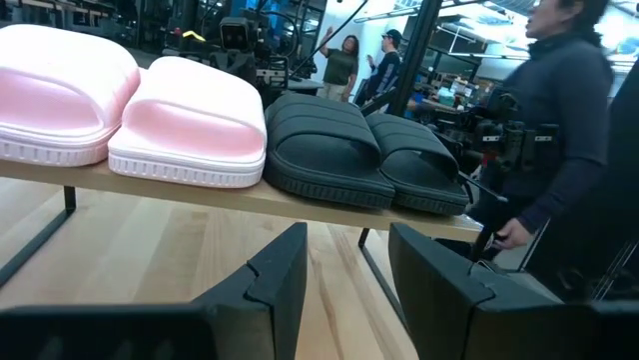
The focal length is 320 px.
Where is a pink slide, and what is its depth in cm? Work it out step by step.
Position in the image: (190, 140)
Opposite edges: (124, 111), (266, 133)
Apparent span = √((266 − 124)² + (133 − 111)²) = 144 px
Real span ≈ 9.6 cm
Depth = focal length × real span ÷ apparent span = 320 × 9.6 ÷ 144 = 21.3 cm
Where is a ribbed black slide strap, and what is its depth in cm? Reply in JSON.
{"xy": [400, 134], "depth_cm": 30.2}
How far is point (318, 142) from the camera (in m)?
0.254
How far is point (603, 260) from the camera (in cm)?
153.5
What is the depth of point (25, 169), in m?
0.188
